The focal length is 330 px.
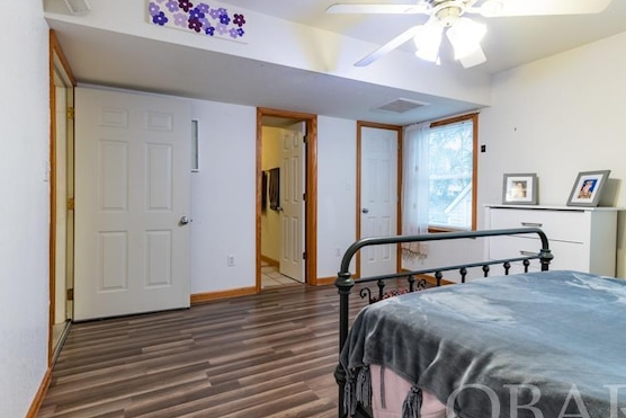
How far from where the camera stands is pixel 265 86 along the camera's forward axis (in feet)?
9.75

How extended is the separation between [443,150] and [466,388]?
3791 mm

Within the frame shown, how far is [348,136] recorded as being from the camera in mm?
4366

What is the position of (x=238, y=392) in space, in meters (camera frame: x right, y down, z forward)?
(-0.43, 1.03, 1.87)

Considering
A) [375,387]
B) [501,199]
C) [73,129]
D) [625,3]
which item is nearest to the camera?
[375,387]

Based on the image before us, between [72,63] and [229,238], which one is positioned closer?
[72,63]

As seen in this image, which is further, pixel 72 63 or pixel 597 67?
pixel 597 67

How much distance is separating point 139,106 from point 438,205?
143 inches

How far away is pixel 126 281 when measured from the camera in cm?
299

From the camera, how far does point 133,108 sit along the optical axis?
2948 millimetres

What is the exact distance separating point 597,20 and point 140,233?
4.13m

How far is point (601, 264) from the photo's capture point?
8.72 ft

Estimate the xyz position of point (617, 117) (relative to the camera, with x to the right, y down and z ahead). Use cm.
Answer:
(247, -75, 275)

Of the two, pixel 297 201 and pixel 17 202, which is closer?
pixel 17 202

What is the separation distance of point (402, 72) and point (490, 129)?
137 centimetres

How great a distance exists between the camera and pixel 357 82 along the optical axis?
2.88 metres

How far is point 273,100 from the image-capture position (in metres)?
3.48

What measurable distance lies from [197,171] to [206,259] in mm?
949

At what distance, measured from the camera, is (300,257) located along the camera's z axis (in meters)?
4.31

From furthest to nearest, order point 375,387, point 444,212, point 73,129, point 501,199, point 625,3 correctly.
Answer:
1. point 444,212
2. point 501,199
3. point 73,129
4. point 625,3
5. point 375,387

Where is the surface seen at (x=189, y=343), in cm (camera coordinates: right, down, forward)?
(-94, 101, 248)

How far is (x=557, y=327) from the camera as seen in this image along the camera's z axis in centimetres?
110

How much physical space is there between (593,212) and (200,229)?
3459mm
